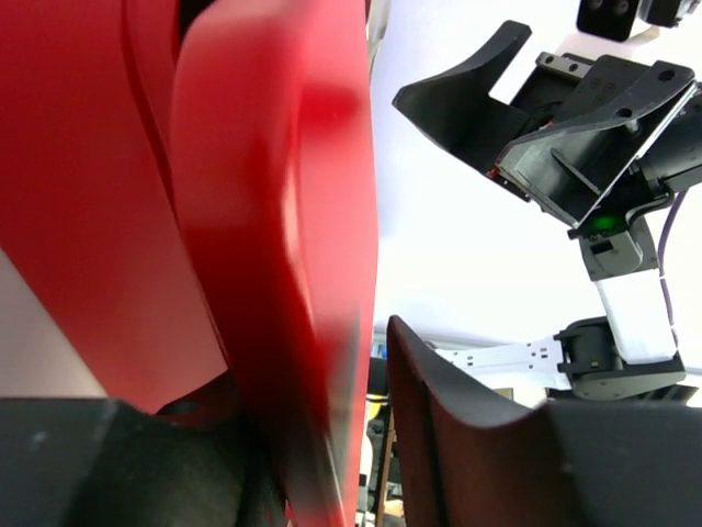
When the surface at column 437, row 331 and the surface at column 223, row 220 are compared by camera distance, the farther is the surface at column 437, row 331.
The surface at column 616, row 159 has a depth from the camera of 9.8 inches.
Between the surface at column 534, row 306 and the surface at column 616, row 74, the one more in the foreground is the surface at column 616, row 74.
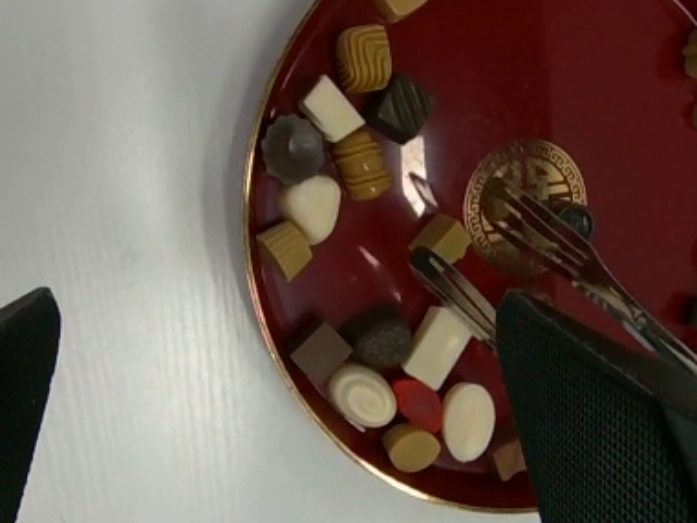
The surface at column 370, row 128 has a depth from the camera of 13.4 inches.
Between the surface at column 555, row 77 and the surface at column 246, row 191, the one more in the foreground is the surface at column 246, row 191.
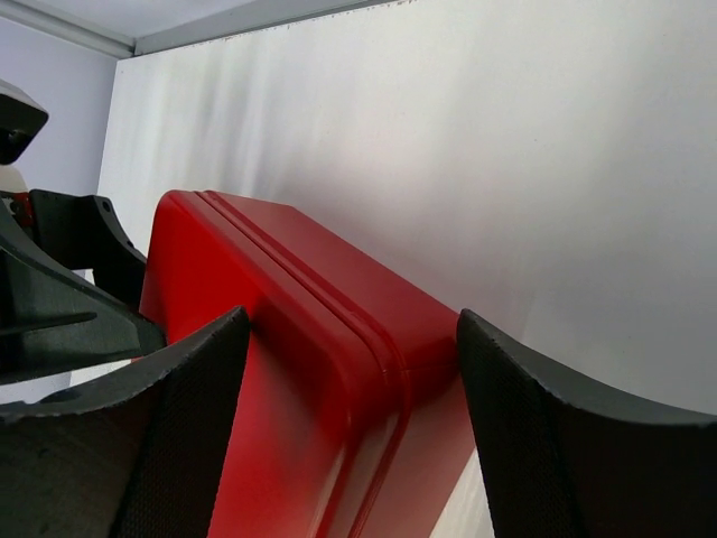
The surface at column 335, row 131 has a depth from the camera of 9.5 inches.
Between the surface at column 234, row 277 and the surface at column 643, row 322, the one more in the foreground is the surface at column 643, row 322.
